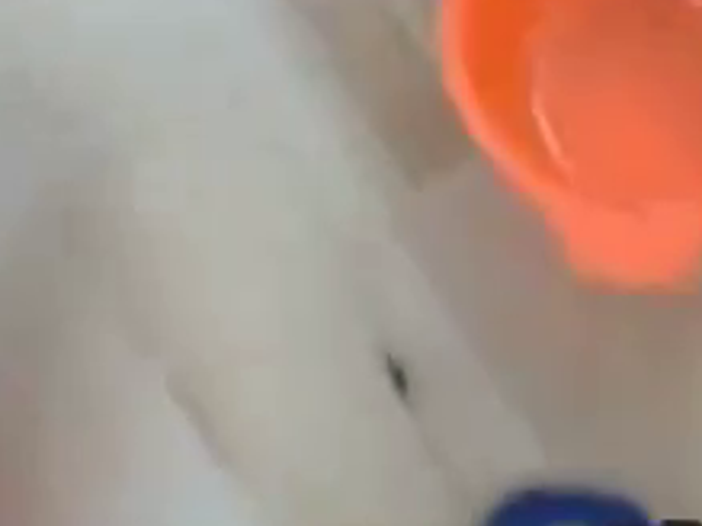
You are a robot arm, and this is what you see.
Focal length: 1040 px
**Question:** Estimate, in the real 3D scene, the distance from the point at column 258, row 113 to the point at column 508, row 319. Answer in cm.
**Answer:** 5.5

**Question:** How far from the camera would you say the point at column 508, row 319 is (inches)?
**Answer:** 6.8

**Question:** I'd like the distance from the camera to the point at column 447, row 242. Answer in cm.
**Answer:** 17.6

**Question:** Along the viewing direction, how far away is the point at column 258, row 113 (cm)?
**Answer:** 18.7

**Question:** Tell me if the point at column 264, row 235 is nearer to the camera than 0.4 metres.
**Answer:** yes

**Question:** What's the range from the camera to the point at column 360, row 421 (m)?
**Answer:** 0.175

